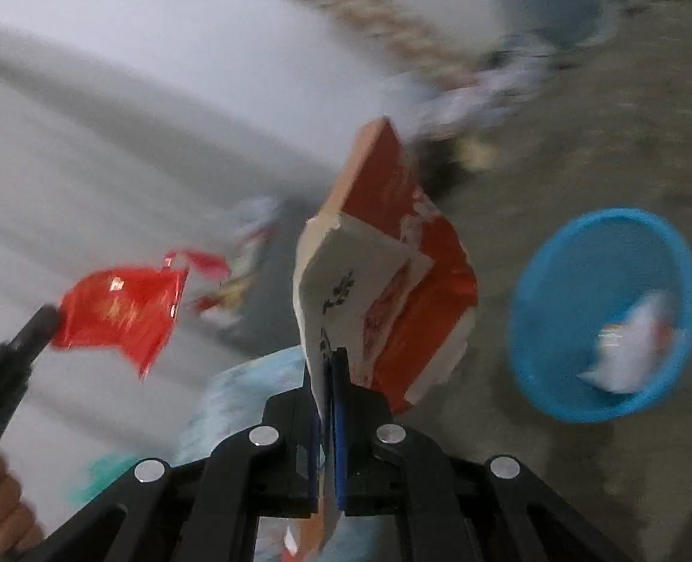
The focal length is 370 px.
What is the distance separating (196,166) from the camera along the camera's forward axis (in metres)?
1.43

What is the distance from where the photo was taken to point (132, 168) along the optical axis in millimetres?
1304

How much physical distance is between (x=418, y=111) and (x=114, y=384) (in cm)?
154.4

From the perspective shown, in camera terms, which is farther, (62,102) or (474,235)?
(62,102)

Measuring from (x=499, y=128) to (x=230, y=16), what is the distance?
1.08 metres

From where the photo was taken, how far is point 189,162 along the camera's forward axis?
55.68 inches

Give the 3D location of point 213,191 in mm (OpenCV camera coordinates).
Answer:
(-561, -380, 1464)

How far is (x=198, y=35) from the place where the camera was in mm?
1066

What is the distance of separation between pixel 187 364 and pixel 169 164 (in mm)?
832

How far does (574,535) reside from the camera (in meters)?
0.04

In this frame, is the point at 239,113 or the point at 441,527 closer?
the point at 441,527

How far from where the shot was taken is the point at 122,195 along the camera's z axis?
1282 mm

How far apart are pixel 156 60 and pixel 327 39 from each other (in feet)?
2.26

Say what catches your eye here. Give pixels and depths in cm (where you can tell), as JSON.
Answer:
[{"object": "blue basket", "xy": [605, 312], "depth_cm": 47.3}, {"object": "red-and-white bag", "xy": [385, 260]}]

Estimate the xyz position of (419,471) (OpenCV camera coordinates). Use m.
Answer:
(0.015, 0.037, 0.065)

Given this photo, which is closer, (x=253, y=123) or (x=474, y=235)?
(x=474, y=235)

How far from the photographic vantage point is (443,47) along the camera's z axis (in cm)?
105.4

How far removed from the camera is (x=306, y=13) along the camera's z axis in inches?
48.48
